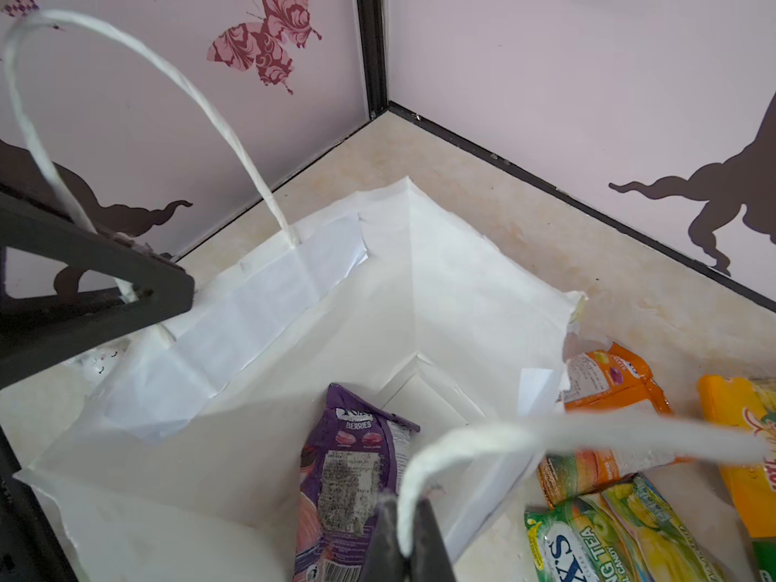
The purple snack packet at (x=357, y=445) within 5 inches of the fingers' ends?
No.
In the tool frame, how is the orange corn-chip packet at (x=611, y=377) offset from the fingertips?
Right: 8.7 inches, down: 5.7 inches, forward: 9.8 inches.
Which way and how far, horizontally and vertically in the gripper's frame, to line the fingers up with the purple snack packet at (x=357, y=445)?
Left: 1.5 inches, down: 5.8 inches.
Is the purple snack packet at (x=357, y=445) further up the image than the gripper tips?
Yes.
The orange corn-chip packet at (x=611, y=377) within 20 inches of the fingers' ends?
Yes.
